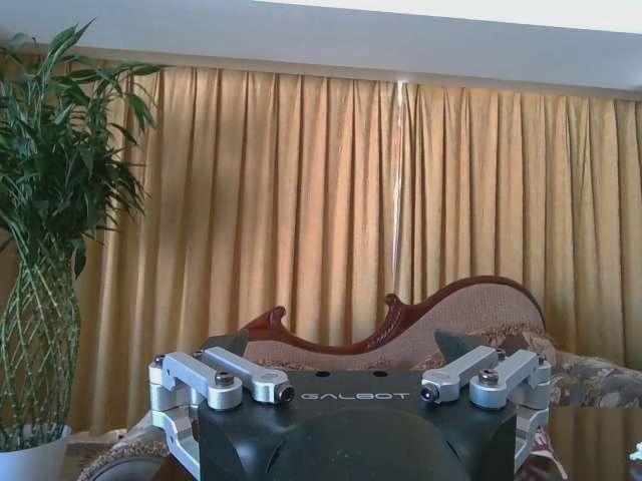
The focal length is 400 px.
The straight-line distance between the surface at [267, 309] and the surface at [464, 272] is 1.30 m.
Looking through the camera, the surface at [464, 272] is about 2.59 m away.
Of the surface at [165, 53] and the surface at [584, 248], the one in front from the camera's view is the surface at [165, 53].
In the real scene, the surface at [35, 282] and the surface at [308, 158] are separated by 1.60 m, point to point.
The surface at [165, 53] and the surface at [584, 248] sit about 3.00 m from each other.
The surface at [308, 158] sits 2.55 m from the camera.
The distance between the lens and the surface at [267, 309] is 2.42 m.
